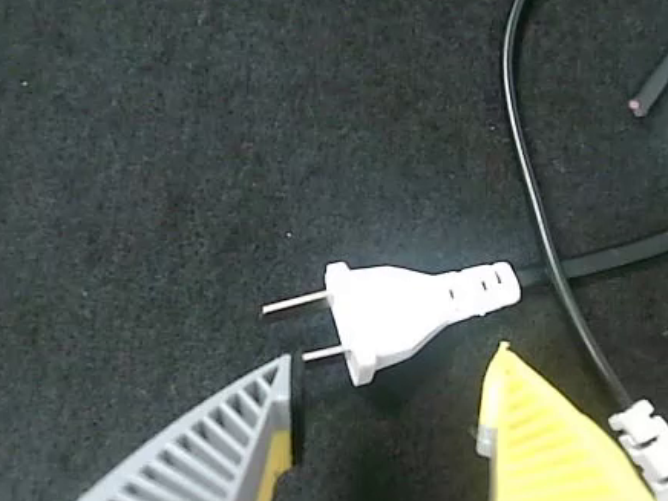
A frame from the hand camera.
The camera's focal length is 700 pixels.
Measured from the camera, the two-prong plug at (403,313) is 139 mm away.
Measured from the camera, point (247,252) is 155 mm away.
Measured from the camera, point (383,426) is 144 mm away.
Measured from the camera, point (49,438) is 146 mm away.
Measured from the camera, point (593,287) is 149 mm away.
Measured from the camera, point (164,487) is 92 mm away.
